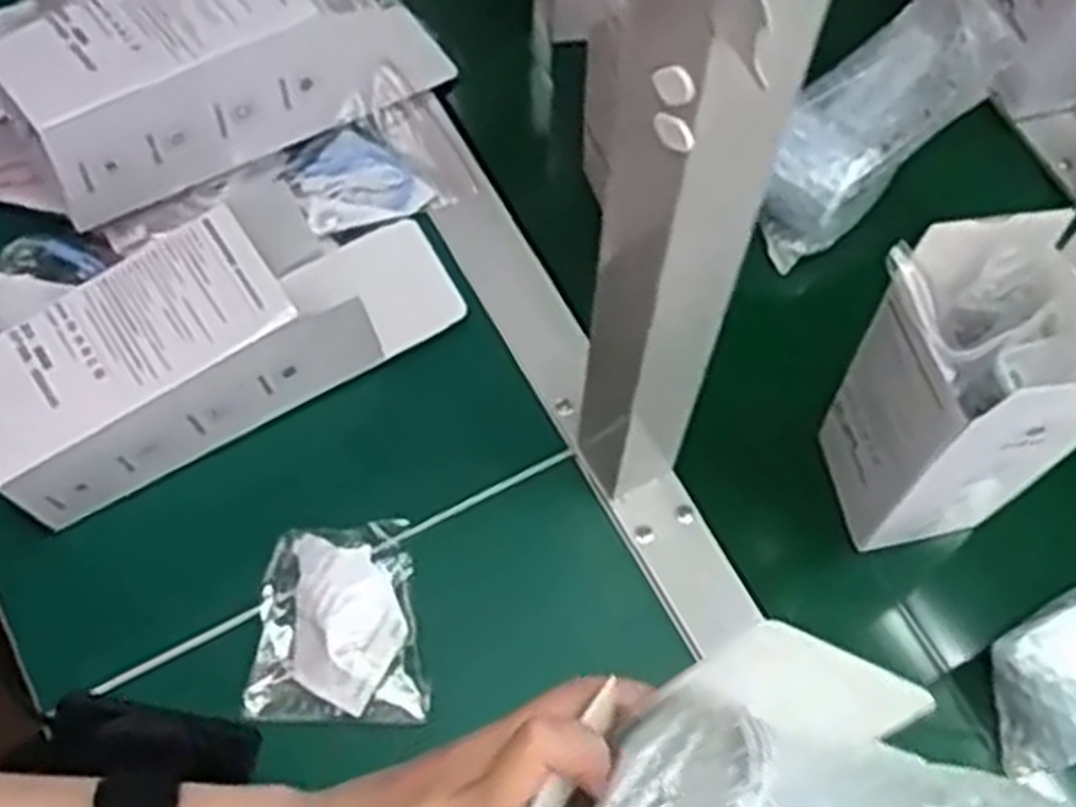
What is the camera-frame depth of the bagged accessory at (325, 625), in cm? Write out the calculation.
Opposite edges: (336, 531), (336, 722)
Physical size across the view ≈ 9.7 cm
Size in pixels = 722 - 531 = 191 px
Focal length ≈ 1130 px
Depth = focal length × physical size / size in pixels = 1130 × 9.7 / 191 = 57.4 cm
